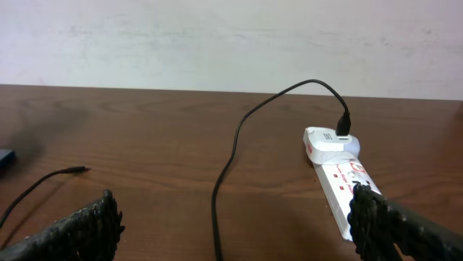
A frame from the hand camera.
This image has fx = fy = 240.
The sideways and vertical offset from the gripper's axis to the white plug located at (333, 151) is 14.4 cm to the right and 9.2 cm down.
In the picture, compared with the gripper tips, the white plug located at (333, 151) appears higher.
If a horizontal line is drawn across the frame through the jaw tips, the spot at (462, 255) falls below it.
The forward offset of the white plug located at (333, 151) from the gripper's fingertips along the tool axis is 21.3 cm.
